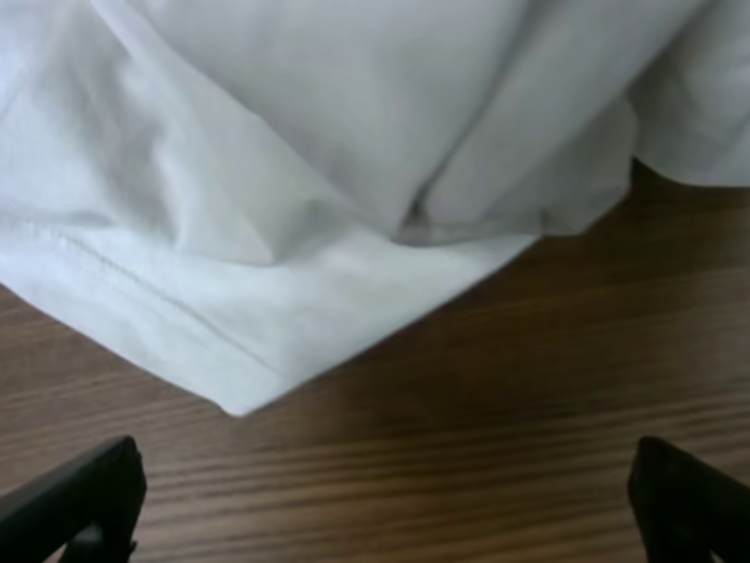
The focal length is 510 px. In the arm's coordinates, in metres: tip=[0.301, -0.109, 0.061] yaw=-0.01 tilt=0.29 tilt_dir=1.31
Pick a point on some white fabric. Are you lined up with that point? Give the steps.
White fabric: pixel (183, 161)
Where the gripper would land: (372, 346)
Offset right in the picture ~ -0.056 m
Offset up in the picture ~ 0.058 m
Picture right, in the arm's axes = (cos(yaw), sin(yaw)) = (cos(-0.01), sin(-0.01)) = (1.000, -0.010)
Picture up, in the arm's axes = (-sin(yaw), cos(yaw)) = (0.010, 1.000)
Move = offset right * picture right + offset up * picture up = -0.056 * (1.000, -0.010) + 0.058 * (0.010, 1.000) = (-0.055, 0.059) m
Goal = tip + move = (0.301, -0.109) + (-0.055, 0.059) = (0.246, -0.050) m
Length of the move = sqrt((-0.055)**2 + 0.059**2) = 0.081 m
Lined up (within 0.02 m)? 0.081 >= 0.02, so no
